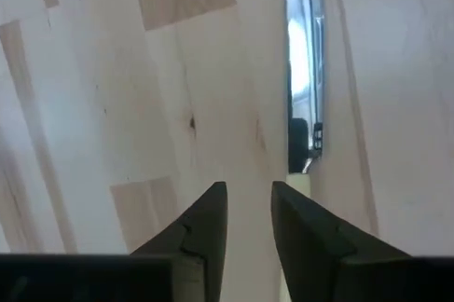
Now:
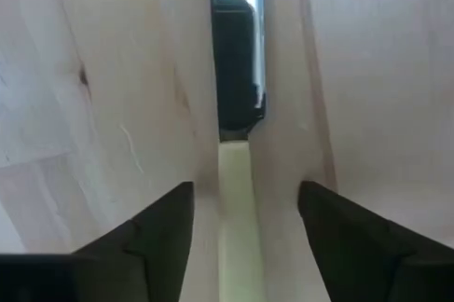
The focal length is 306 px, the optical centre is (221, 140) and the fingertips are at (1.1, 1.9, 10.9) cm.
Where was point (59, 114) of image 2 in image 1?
[171, 148]
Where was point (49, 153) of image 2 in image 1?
[159, 175]
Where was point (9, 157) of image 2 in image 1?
[129, 177]
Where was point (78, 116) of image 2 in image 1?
[184, 150]
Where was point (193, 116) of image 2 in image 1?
[268, 155]
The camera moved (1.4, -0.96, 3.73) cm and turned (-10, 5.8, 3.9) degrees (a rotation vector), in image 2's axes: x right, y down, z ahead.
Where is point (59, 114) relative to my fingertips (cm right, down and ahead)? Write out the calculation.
Match in image 1: (171, 148)
Lens distortion: small
With the camera's turn undone = (171, 148) rotated by (10, -5.8, -3.9) degrees = (137, 98)
Disparity in x = 137 - 59 = 78 px
Pixels from centre = 137 - 221 = -84 px
Depth = (focal length * move right - pixels from centre * move ahead) / disparity = (306 * 1.4 - (-84) * 3.73) / 78 = (428.4 - (-313.32)) / 78 = 741.72 / 78 = 9.5 cm
Right of the camera = (x - centre x) * depth / focal length = (59 - 221) * 9.5 / 306 = -5.0 cm
Down from the camera = (y - centre y) * depth / focal length = (114 - 140) * 9.5 / 306 = -0.8 cm
Offset = (right, down, depth) - fingertips = (-5.0, -0.8, 9.5) - (1.1, 1.9, 10.9) = (-6.1, -2.7, -1.4) cm
Is that point where the fingertips would close? no
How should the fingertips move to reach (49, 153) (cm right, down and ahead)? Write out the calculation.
Match in image 1: (159, 175)
Lens distortion: small
With the camera's turn undone = (159, 175) rotated by (10, -5.8, -3.9) degrees = (127, 127)
Disparity in x = 127 - 49 = 78 px
Pixels from centre = 127 - 221 = -94 px
Depth = (focal length * move right - pixels from centre * move ahead) / disparity = (306 * 1.4 - (-94) * 3.73) / 78 = (428.4 - (-350.62)) / 78 = 779.02 / 78 = 10.0 cm
Right of the camera = (x - centre x) * depth / focal length = (49 - 221) * 10.0 / 306 = -5.6 cm
Down from the camera = (y - centre y) * depth / focal length = (153 - 140) * 10.0 / 306 = 0.4 cm
Offset = (right, down, depth) - fingertips = (-5.6, 0.4, 10.0) - (1.1, 1.9, 10.9) = (-6.7, -1.5, -0.9) cm
Is that point where the fingertips would close? no
